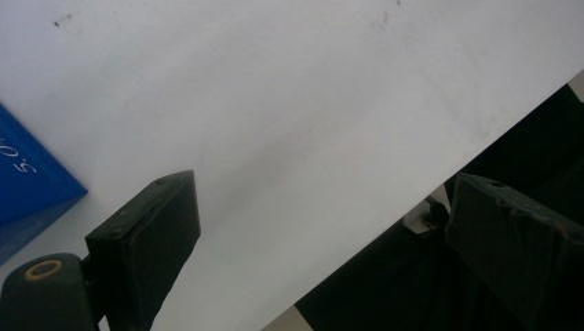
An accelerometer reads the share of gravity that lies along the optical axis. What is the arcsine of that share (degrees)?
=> 78°
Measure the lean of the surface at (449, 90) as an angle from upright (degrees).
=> 90°
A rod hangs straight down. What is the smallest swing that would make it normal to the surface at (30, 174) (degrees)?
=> 89°
